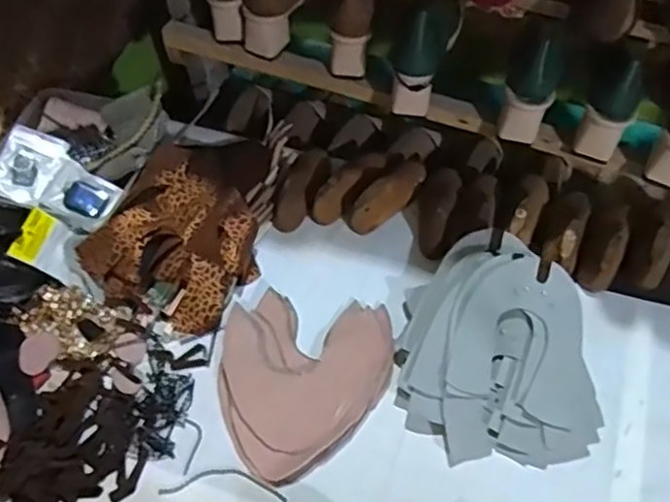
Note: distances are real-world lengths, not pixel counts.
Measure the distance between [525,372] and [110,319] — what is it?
480 millimetres

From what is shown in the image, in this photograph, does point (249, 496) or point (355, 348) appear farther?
point (355, 348)

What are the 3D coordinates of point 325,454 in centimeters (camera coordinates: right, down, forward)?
(-1.0, 21.9, 67.8)

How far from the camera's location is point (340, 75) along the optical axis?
2.717 feet

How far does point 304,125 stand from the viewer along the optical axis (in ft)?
3.293

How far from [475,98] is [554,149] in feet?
1.475

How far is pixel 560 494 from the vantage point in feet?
2.146

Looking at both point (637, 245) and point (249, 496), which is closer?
point (249, 496)

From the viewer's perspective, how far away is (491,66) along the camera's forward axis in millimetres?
1159

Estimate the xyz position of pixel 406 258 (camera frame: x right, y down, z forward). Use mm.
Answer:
(93, 9, 817)

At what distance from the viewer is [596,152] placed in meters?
0.744

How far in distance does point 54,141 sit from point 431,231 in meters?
0.517

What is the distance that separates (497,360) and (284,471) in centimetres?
26.0

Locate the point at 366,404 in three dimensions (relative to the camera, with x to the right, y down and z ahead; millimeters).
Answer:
(35, 170, 698)

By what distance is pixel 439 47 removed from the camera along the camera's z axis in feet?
2.359

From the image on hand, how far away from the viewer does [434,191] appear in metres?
0.827

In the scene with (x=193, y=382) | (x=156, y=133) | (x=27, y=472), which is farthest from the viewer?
(x=156, y=133)

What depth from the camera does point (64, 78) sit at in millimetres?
1018

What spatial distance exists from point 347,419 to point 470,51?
763 millimetres

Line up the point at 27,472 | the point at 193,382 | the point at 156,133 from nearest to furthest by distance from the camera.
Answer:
the point at 27,472 < the point at 193,382 < the point at 156,133

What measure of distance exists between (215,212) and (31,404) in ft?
0.986

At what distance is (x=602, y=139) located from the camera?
2.398ft
